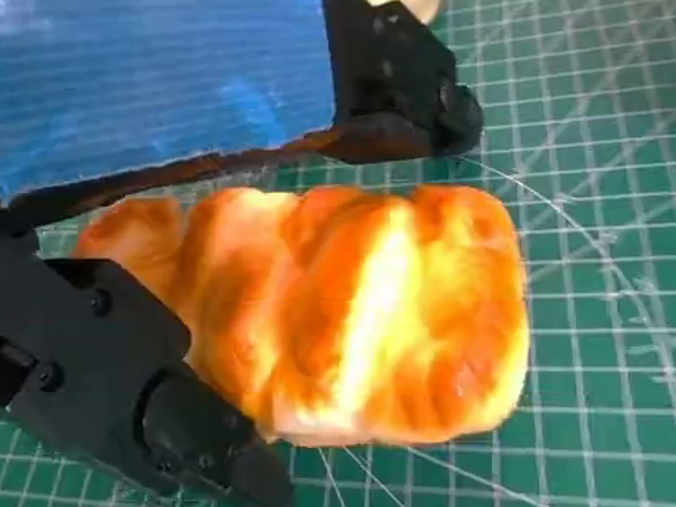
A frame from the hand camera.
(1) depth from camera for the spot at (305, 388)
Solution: 0.110 metres
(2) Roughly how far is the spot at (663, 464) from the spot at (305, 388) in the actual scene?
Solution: 0.079 metres
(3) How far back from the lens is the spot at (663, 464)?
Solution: 0.125 metres
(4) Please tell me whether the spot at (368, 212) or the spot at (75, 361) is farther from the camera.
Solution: the spot at (368, 212)
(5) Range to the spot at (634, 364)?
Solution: 0.137 metres
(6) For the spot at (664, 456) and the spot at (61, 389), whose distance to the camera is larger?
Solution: the spot at (664, 456)
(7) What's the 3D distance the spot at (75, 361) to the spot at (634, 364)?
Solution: 0.121 metres
